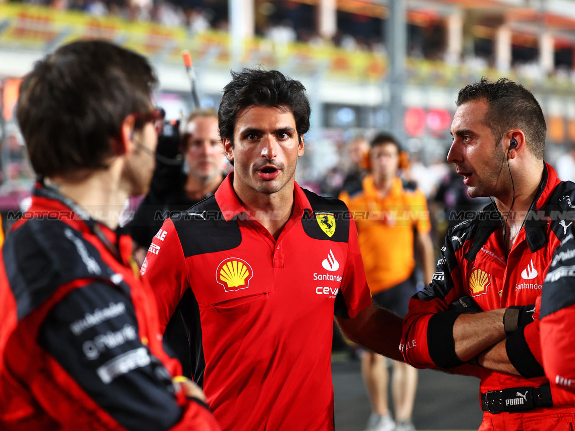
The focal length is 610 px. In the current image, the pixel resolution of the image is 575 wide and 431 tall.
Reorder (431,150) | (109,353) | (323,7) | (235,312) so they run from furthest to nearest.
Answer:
1. (323,7)
2. (431,150)
3. (235,312)
4. (109,353)

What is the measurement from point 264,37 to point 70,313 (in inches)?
790

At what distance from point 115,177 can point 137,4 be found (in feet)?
62.3

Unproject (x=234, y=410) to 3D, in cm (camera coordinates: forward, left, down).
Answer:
(205, 18, 66)

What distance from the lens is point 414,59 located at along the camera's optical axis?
922 inches

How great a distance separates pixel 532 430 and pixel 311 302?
824mm

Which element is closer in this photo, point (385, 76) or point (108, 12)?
point (385, 76)

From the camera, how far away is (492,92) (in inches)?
84.0

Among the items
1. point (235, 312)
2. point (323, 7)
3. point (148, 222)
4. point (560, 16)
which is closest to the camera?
point (235, 312)

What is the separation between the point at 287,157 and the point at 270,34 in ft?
61.8

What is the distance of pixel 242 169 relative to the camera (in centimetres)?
225

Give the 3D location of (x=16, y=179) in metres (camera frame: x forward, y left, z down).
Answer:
(7.50, 3.33, -0.44)

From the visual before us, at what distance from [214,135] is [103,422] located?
2.83 meters

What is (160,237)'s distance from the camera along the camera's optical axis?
2193 mm

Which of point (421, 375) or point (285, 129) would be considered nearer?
point (285, 129)

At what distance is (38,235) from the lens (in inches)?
48.6

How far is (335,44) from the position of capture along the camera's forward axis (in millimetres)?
21426

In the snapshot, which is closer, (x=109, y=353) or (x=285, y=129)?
(x=109, y=353)

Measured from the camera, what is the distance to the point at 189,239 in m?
2.16

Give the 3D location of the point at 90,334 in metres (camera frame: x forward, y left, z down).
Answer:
(1.16, 0.38, 0.23)

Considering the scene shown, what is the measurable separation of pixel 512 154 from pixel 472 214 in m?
3.95

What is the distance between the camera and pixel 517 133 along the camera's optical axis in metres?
2.11

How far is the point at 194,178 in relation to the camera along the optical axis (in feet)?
12.7
